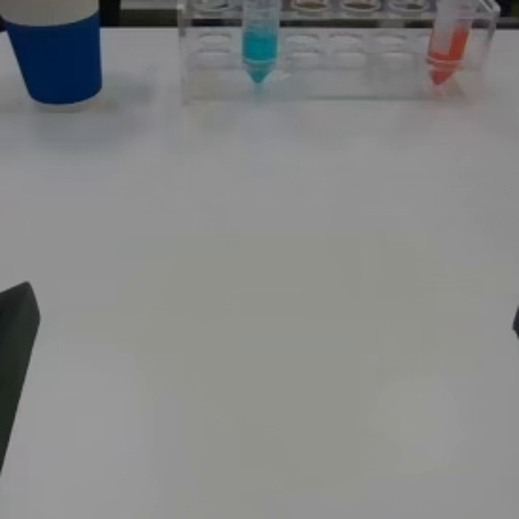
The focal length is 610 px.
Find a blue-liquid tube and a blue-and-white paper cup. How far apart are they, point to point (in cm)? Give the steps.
Blue-liquid tube: pixel (259, 40), depth ≈ 45.8 cm
Blue-and-white paper cup: pixel (53, 23), depth ≈ 42.5 cm
Offset in the image plane ≈ 14.6 cm
Depth offset = 45.8 - 42.5 = 3.3 cm
Distance = sqrt(offset in the image plane^2 + depth offset^2) = sqrt(14.6^2 + 3.3^2) = 15.0 cm
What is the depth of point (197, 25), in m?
0.494
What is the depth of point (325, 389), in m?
0.287
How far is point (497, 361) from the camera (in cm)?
30.0
